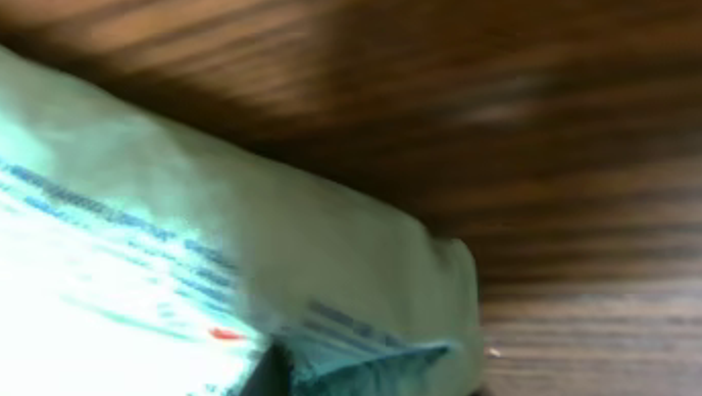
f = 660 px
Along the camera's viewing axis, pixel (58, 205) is 4 in out.
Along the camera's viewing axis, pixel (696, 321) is 3 in out.
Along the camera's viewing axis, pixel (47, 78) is 4 in out.
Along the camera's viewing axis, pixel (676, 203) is 3 in out.
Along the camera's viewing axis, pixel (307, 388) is 4 in out.
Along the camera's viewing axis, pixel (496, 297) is 4 in out.
